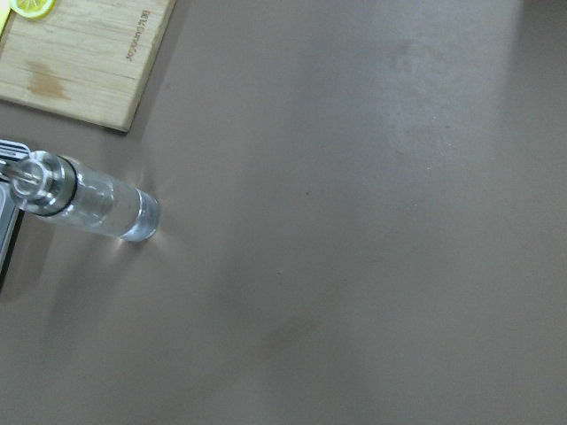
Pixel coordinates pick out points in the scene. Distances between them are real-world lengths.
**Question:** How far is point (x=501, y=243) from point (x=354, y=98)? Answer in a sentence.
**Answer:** It comes to 226mm.

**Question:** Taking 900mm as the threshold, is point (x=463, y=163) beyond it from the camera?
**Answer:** no

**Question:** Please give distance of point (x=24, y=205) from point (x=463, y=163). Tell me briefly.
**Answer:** Straight line: 426mm.

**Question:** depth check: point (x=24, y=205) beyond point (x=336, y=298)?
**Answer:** no

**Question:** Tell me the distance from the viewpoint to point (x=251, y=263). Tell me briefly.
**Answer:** Somewhere near 462mm.

